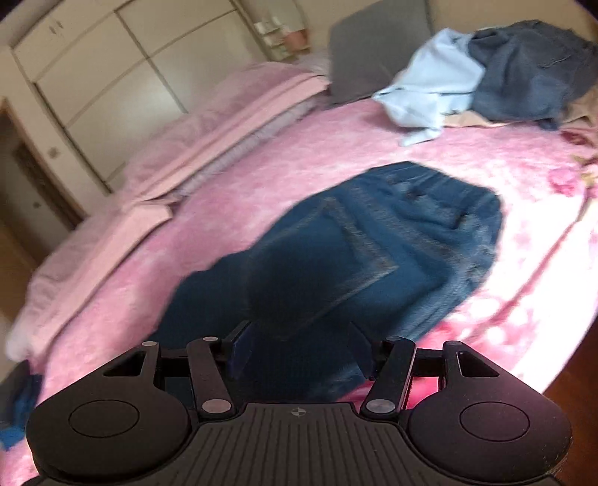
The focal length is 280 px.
Find the depth of the point at 312,46. Measure in mm.
Answer: Estimated at 1161 millimeters.
What's the spatial distance between the point at 516,172 and the point at 163,65? Measure in mm.
Answer: Best guess: 2401 millimeters.
Depth check: which is nearer the camera, the point at 500,439 or the point at 516,172?
Answer: It looks like the point at 500,439 is nearer.
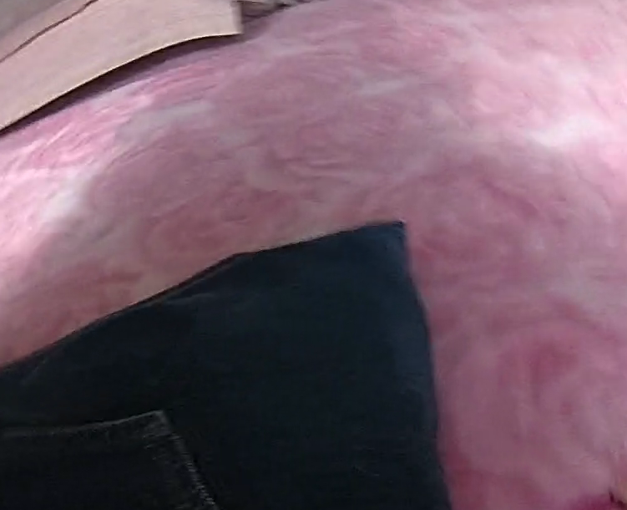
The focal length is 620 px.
Find the depth of the point at 625,170. Measure in mm.
Answer: Estimated at 295 millimeters.
What's the spatial distance between the point at 625,170 and the point at 255,335? Measure in mm.
Answer: Best guess: 223 millimeters.
Depth check: which is nearer the camera, the point at 567,54 or the point at 617,410?
Answer: It looks like the point at 617,410 is nearer.
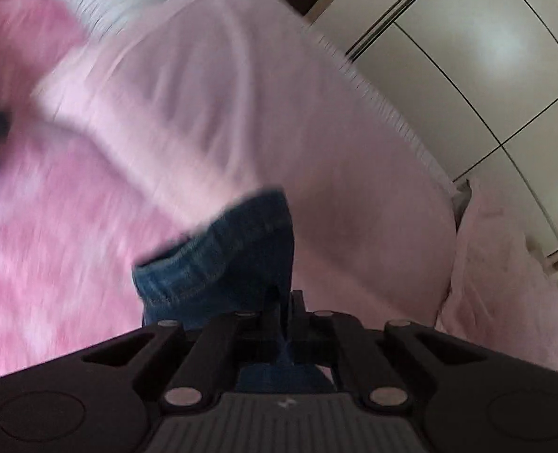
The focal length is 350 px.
Find the depth of the point at 548,177. Measure in mm.
Answer: Estimated at 1547 millimeters.
What's the spatial distance between the point at 548,177 and the point at 103,70? Measure in mm.
Answer: Best guess: 2121 millimeters.
Depth check: which is nearer the camera, the point at 114,359 or the point at 356,282?
Answer: It looks like the point at 114,359 is nearer.
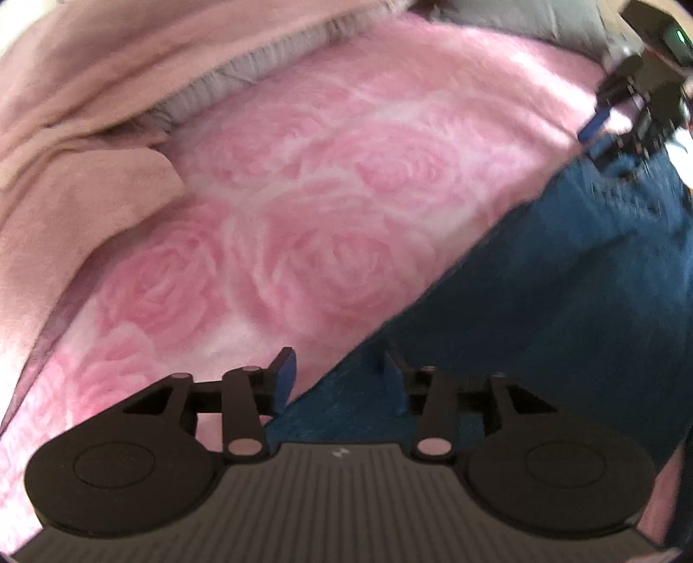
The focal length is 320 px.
Find the depth of the point at 79,140. Measure in mm.
Answer: Estimated at 163 millimeters.
What's the spatial distance between the point at 240,48 and the point at 599,407? Measure in mm.
Answer: Best guess: 448 millimeters.
Depth check: which is nearer the camera, the point at 451,71 or the point at 599,407?
Answer: It looks like the point at 599,407 is nearer.
